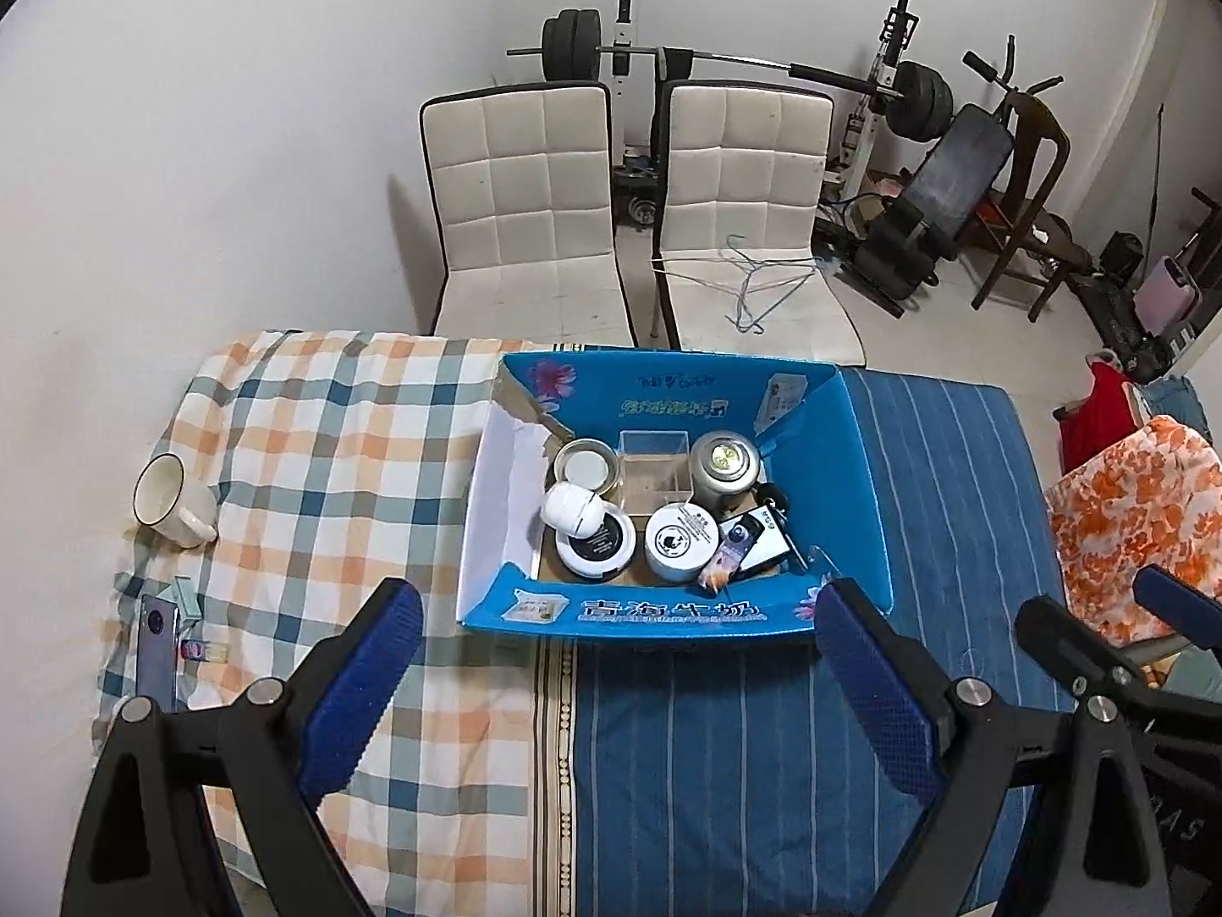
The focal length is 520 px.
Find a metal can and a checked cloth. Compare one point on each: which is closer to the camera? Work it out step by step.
Metal can: pixel (727, 464), depth: about 47.6 cm
Checked cloth: pixel (332, 444), depth: about 53.7 cm
Comparison: 47.6 < 53.7
Closer: metal can
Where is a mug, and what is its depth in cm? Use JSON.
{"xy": [172, 502], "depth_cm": 42.2}
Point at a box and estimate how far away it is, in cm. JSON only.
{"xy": [792, 406], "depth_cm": 50.4}
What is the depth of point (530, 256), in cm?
114.6
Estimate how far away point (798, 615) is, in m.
0.373
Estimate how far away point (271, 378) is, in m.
0.566
